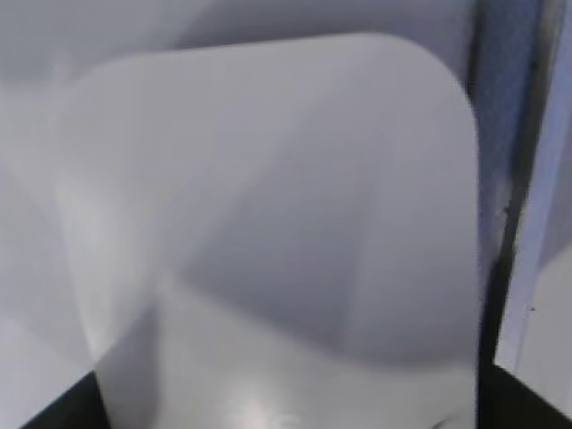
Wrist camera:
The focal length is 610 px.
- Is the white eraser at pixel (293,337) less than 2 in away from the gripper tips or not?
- yes
